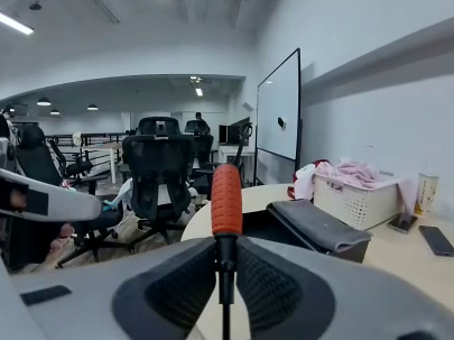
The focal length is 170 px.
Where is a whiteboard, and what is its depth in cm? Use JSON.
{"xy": [280, 92], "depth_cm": 149.5}
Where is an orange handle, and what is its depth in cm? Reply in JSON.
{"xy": [225, 186], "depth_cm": 12.5}
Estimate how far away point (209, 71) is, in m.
2.938
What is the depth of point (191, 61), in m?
2.883
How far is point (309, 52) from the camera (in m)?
1.191
